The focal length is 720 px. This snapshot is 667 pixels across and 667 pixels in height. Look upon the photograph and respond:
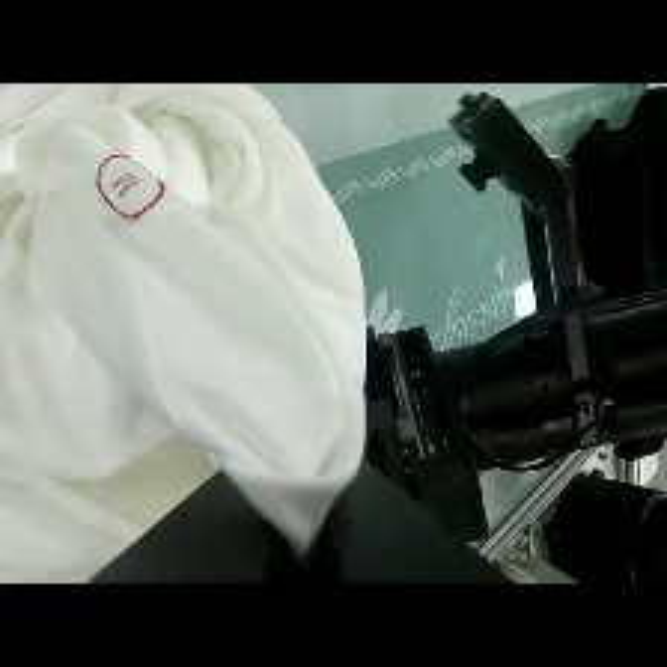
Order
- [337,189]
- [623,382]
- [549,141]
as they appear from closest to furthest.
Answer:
[623,382]
[337,189]
[549,141]

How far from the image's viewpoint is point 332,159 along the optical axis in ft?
1.331

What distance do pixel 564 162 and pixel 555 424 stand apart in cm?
37.4

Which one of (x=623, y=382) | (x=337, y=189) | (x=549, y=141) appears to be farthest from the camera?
(x=549, y=141)

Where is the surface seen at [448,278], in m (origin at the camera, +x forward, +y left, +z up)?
(0.500, -0.096, 0.047)

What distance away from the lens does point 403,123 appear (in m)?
0.448

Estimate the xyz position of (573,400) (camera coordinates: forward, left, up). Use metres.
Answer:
(0.288, -0.106, -0.022)

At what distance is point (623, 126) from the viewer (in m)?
0.643

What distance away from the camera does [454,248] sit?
0.501m

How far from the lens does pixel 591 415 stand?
0.289m

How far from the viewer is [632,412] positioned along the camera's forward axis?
0.287m

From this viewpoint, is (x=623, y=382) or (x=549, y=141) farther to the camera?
(x=549, y=141)

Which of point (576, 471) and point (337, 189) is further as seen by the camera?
point (576, 471)

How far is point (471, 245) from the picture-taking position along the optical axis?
518mm

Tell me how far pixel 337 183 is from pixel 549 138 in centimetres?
25.5

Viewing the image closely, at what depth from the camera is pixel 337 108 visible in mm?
405

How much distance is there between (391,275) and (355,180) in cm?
6.7

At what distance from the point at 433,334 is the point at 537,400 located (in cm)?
20.6

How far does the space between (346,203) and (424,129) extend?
0.090 m

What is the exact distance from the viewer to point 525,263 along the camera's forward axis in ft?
1.888

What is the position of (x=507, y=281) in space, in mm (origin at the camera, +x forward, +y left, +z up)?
(558, -153, 50)

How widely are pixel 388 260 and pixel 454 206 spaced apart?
0.079 meters

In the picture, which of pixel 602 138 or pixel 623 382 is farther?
pixel 602 138
